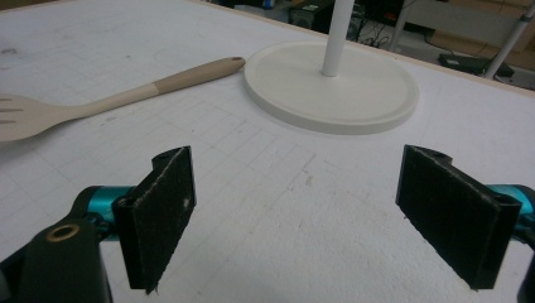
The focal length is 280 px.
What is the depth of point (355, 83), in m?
0.318
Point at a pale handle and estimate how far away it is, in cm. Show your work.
Pixel: (216, 70)
Opposite edges: (76, 111), (244, 61)
Size in pixels = √((244 − 76)² + (111 − 61)²) = 175 px
Physical size ≈ 19.0 cm
Depth = focal length × physical size / size in pixels = 280 × 19.0 / 175 = 30.4 cm
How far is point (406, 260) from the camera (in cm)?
17.4
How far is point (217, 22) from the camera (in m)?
0.490
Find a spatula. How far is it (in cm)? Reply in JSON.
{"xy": [28, 116], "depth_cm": 23.7}
